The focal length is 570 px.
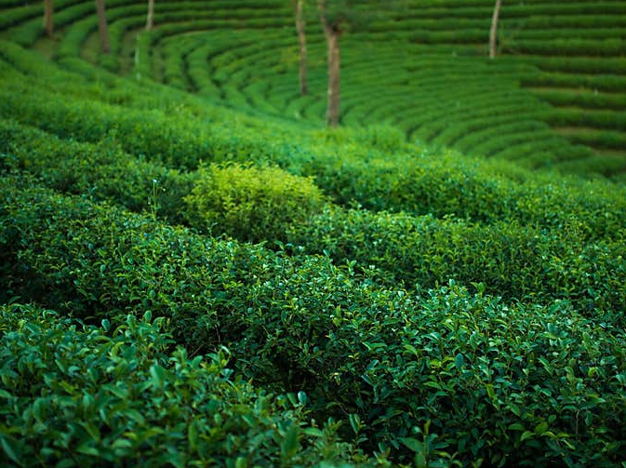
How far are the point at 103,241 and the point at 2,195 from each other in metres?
1.46

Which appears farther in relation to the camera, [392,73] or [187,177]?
[392,73]

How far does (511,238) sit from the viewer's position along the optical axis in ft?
16.6

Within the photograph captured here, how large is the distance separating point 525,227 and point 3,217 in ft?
16.1

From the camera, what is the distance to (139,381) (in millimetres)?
2403

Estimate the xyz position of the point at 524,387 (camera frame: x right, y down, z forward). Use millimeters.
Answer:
(1069, 778, 2862)

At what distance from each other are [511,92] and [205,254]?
21349 millimetres

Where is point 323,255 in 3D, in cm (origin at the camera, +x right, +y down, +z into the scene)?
(9, 20, 523)

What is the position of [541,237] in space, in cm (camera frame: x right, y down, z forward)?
(206, 3, 512)

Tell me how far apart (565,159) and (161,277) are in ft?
54.9

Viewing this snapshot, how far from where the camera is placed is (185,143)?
27.4 feet

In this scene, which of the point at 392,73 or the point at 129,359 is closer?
the point at 129,359

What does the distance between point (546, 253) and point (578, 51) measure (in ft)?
76.4

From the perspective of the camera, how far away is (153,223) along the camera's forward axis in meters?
4.78

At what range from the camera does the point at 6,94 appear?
1038 centimetres

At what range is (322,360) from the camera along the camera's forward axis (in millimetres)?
3296

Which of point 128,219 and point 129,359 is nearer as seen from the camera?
point 129,359

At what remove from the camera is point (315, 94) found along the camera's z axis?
76.3ft

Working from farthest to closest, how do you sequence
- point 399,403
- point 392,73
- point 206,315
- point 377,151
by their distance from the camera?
point 392,73
point 377,151
point 206,315
point 399,403

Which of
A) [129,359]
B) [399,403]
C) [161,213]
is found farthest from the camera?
[161,213]

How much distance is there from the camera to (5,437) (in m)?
2.00

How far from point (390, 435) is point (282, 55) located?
26028 millimetres

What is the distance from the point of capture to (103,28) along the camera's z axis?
2384cm
